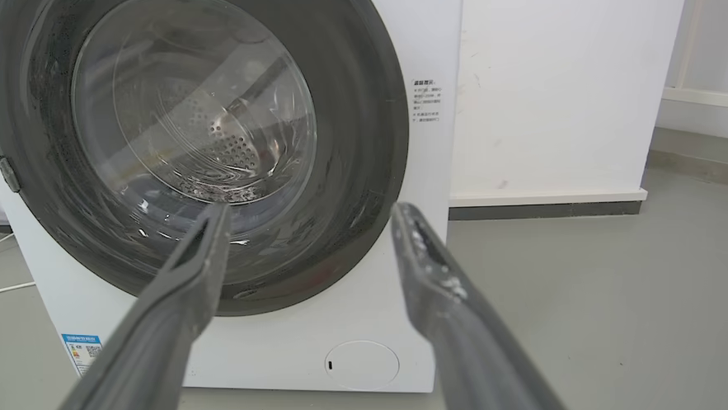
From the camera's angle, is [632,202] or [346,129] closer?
[346,129]

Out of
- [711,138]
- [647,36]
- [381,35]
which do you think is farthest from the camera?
[711,138]

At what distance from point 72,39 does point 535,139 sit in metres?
1.06

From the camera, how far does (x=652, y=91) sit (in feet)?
3.54

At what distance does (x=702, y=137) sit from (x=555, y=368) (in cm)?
133.2

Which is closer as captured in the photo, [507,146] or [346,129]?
[346,129]

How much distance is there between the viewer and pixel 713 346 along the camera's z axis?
0.81m

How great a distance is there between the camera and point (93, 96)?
1.478 ft

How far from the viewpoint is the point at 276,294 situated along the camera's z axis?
521mm

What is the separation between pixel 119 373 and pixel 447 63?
43.7 cm

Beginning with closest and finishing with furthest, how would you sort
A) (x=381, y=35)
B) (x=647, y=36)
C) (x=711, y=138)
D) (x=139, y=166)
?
(x=381, y=35), (x=139, y=166), (x=647, y=36), (x=711, y=138)

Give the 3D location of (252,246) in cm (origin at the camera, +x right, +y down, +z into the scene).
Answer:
(-14.4, 5.3, 51.2)

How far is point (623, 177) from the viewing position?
3.894ft

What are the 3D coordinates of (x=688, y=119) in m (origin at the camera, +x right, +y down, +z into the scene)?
(1.162, -0.311, 1.587)

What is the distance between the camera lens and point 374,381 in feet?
2.23

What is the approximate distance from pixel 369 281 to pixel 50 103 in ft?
1.53

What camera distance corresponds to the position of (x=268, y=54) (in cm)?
43.3

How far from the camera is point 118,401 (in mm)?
58

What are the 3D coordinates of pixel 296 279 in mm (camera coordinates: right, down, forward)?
(-86, 94, 510)

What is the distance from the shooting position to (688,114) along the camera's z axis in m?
1.58

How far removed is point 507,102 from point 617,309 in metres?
0.53

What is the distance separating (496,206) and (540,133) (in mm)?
232

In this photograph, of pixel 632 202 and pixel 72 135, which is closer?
pixel 72 135
